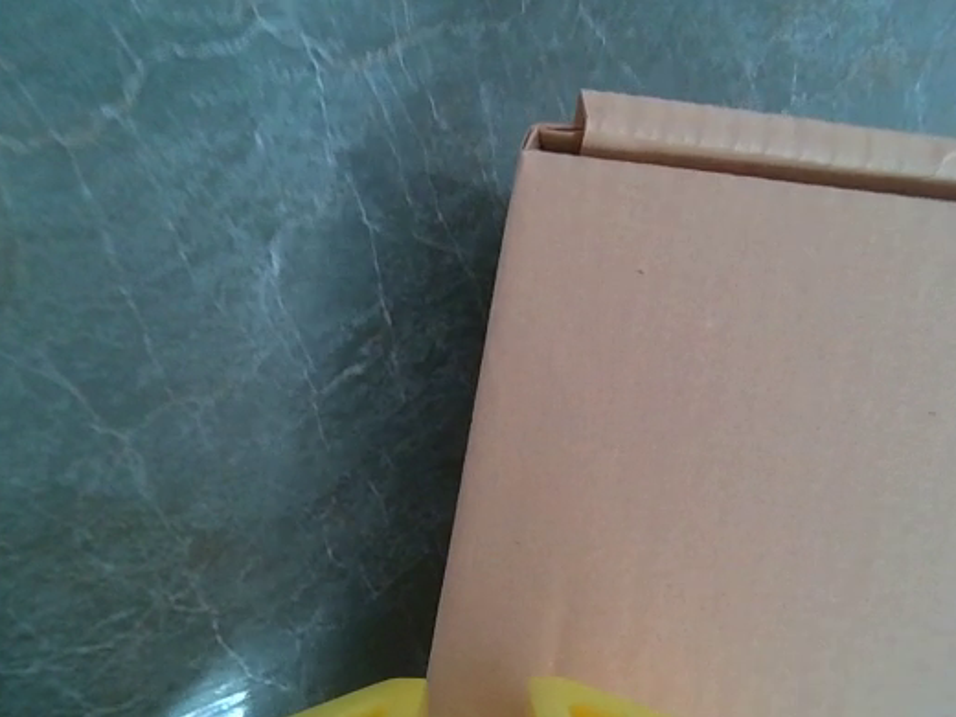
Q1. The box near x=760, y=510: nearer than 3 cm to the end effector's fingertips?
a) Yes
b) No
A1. b)

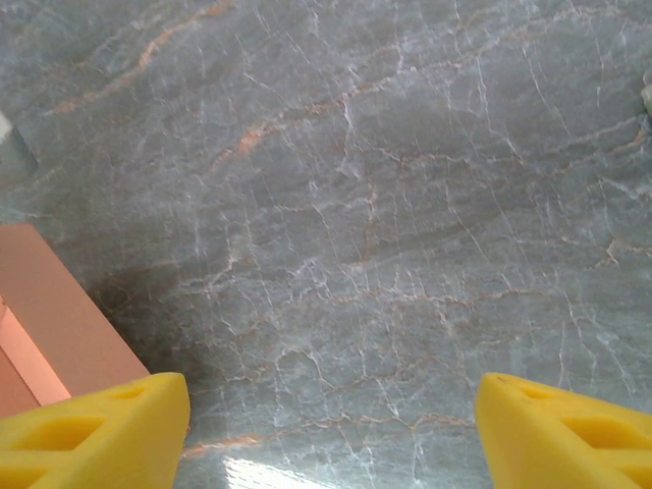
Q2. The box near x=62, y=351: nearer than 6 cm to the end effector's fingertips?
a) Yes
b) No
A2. b)

